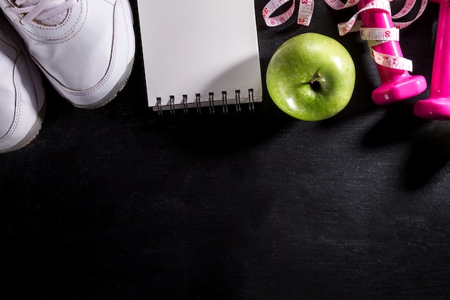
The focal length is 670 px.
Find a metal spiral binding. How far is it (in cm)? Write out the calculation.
Position in the image: (210, 104)
Endpoints: (156, 106), (254, 101)
Span in the image = √((254 − 156)² + (106 − 101)²) = 98 px
Actual span ≈ 9.2 cm
Distance = focal length × actual span ÷ span in the image = 670 × 9.2 ÷ 98 = 62.9 cm
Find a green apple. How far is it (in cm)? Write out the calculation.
Position in the image: (310, 77)
Endpoints: (266, 80), (354, 74)
Span in the image = √((354 − 266)² + (80 − 74)²) = 88 px
Actual span ≈ 7.6 cm
Distance = focal length × actual span ÷ span in the image = 670 × 7.6 ÷ 88 = 57.9 cm
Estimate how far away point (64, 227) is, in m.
0.643
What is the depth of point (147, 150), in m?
0.639
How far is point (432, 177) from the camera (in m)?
0.634
